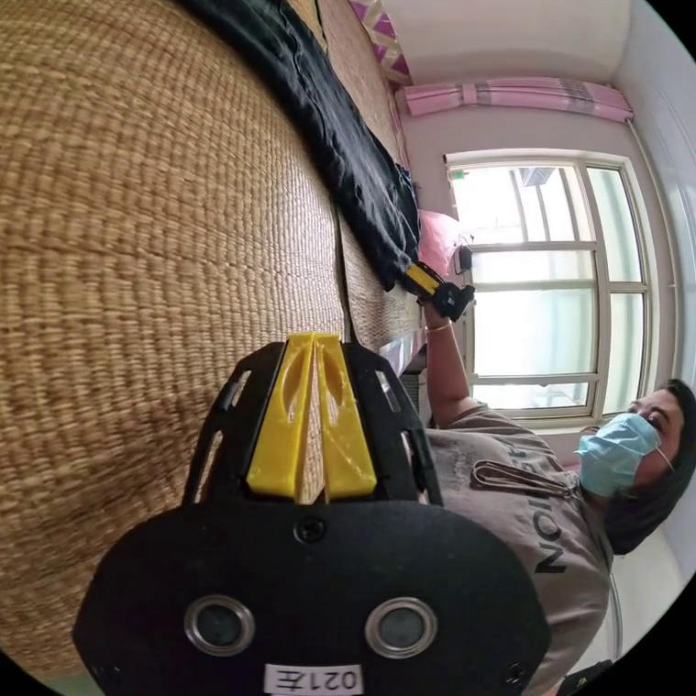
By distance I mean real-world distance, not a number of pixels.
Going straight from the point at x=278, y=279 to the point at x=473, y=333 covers 209.5 cm.
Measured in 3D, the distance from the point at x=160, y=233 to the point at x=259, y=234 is 8.5 cm.
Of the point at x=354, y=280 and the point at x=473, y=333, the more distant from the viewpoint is the point at x=473, y=333.
